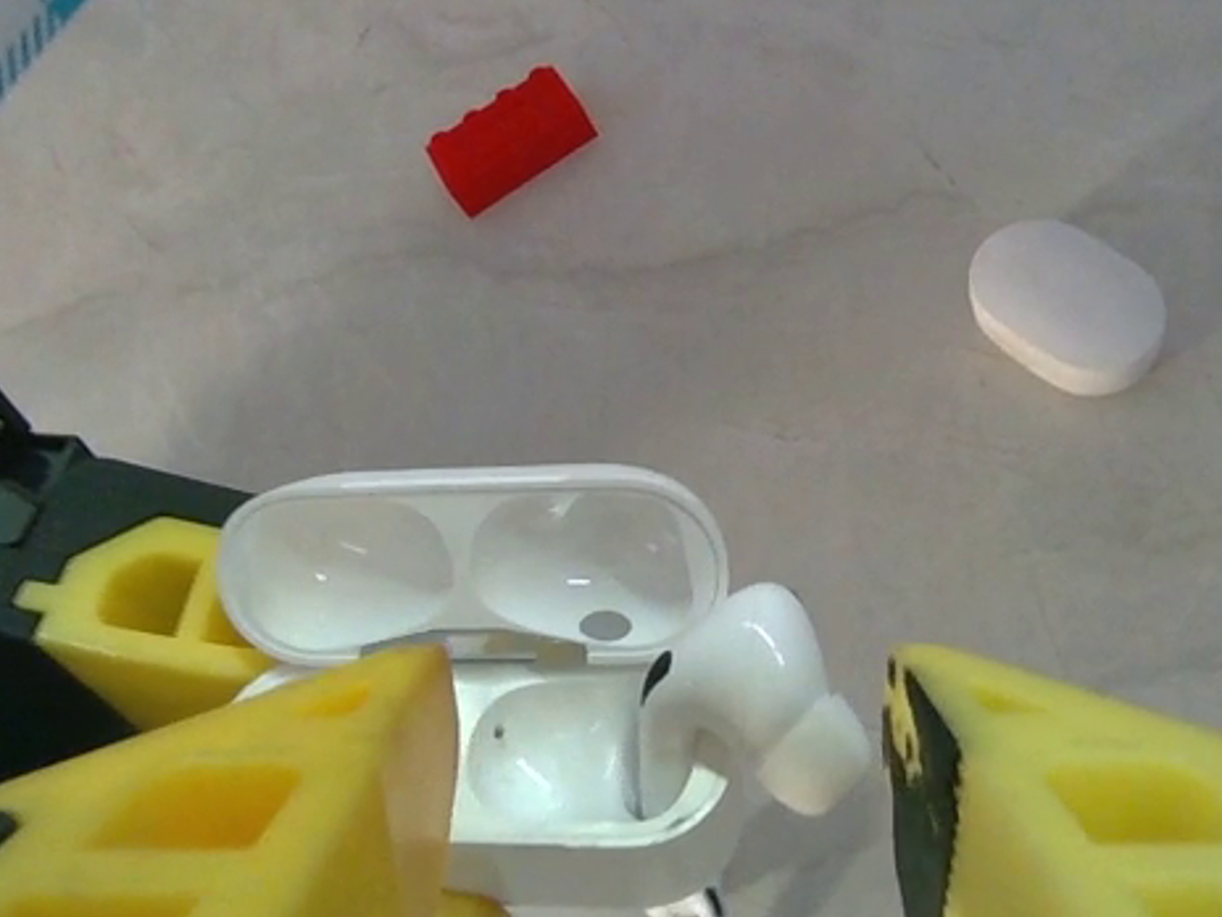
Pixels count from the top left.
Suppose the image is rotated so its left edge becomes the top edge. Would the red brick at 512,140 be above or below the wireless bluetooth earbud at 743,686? above
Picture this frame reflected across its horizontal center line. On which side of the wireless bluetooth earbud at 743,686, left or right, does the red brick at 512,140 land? left
